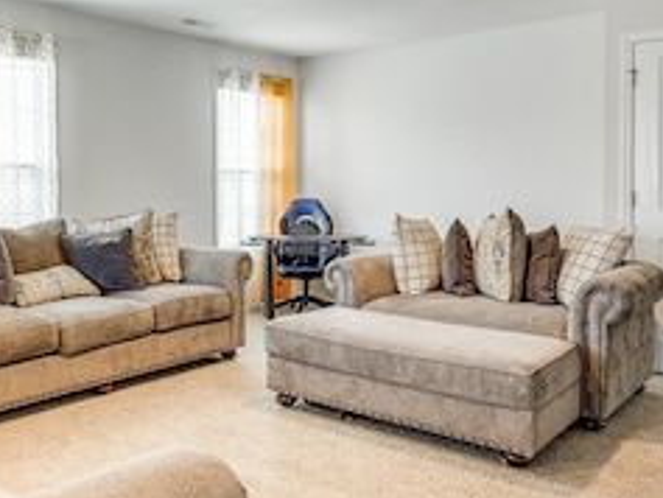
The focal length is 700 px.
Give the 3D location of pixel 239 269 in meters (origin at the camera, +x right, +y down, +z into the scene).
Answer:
(-0.60, 0.11, 4.20)

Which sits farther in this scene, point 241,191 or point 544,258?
point 241,191

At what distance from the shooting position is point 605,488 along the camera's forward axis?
2.73m

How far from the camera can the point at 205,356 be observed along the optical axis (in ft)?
13.6

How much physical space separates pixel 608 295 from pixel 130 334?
7.25 ft

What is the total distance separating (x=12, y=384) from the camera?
3013 millimetres

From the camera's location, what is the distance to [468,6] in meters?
4.67

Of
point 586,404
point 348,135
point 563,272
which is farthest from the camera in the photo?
point 348,135

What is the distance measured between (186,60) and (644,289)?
11.2 ft

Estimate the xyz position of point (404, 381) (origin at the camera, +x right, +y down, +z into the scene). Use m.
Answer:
(0.25, 0.52, 3.02)

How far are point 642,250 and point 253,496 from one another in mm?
2881

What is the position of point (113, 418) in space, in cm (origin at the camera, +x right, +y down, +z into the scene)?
(-102, 76, 314)

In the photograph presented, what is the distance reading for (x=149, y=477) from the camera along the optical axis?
922 mm

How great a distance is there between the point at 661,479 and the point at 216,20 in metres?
3.62

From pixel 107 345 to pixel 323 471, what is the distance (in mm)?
1345

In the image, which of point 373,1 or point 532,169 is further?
point 532,169

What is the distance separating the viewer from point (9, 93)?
3926 millimetres

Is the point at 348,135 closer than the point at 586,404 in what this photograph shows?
No

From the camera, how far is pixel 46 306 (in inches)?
135

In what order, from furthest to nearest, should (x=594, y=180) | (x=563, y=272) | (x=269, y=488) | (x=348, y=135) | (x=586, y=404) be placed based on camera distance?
(x=348, y=135) > (x=594, y=180) > (x=563, y=272) > (x=586, y=404) > (x=269, y=488)

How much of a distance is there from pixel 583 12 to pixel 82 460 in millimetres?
4186

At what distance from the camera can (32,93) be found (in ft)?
13.3

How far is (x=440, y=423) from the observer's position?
117 inches
